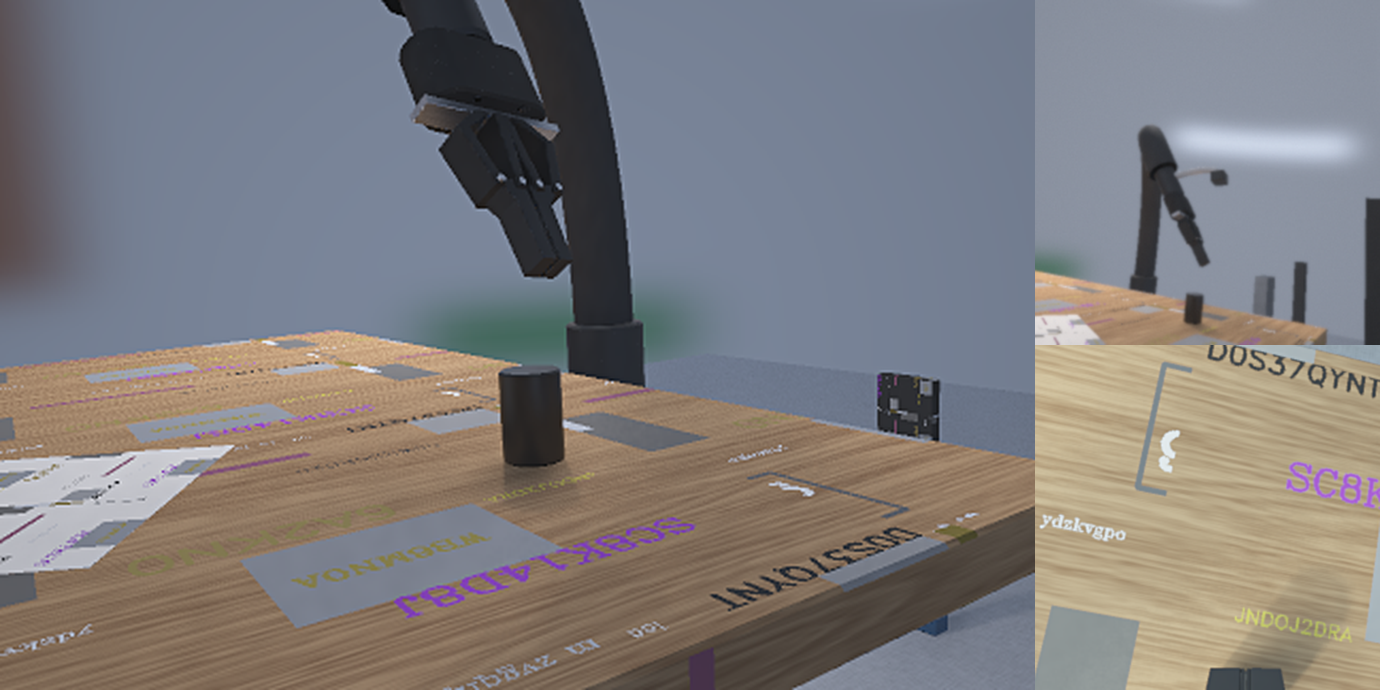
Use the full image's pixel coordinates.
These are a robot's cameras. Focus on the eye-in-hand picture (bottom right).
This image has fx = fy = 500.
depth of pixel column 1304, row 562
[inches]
11.0 inches
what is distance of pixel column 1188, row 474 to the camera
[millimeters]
290 millimeters
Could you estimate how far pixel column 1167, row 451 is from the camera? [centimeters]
29.4 centimeters
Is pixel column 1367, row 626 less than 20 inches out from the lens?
Yes
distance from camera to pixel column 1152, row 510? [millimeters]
283 millimeters
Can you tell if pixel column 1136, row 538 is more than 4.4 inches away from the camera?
Yes
